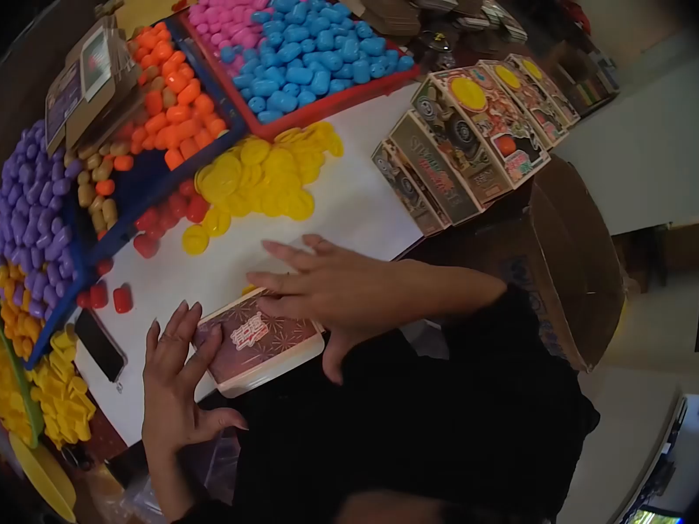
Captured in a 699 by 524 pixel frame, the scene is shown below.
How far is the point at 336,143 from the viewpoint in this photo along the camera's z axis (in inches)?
18.01

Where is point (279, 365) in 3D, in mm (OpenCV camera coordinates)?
(-68, 100, 240)

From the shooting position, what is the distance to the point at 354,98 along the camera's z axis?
43.8cm

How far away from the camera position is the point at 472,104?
272 millimetres

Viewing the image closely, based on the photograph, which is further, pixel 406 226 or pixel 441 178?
pixel 406 226

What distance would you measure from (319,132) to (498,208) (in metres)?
0.478

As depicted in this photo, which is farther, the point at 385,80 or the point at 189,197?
the point at 385,80

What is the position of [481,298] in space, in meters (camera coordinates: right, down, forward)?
(0.138, 0.039, 0.257)

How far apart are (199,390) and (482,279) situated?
46.6 centimetres

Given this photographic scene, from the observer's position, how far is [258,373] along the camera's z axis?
0.771 feet

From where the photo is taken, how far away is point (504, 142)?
29.4cm

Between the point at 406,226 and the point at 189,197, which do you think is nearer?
the point at 189,197

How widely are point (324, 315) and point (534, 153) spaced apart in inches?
13.83

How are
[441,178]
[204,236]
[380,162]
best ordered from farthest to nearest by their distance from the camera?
[380,162], [204,236], [441,178]

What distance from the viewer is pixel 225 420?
0.188 m

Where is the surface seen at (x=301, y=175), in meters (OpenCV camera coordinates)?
(-0.081, -0.144, 0.430)

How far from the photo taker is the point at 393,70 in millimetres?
439

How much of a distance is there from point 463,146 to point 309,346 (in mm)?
301

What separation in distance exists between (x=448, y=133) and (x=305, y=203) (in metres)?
0.250

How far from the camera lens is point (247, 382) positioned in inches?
9.08

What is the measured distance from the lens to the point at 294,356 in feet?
0.798

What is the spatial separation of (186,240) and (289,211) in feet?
0.614

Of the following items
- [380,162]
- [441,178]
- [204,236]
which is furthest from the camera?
[380,162]
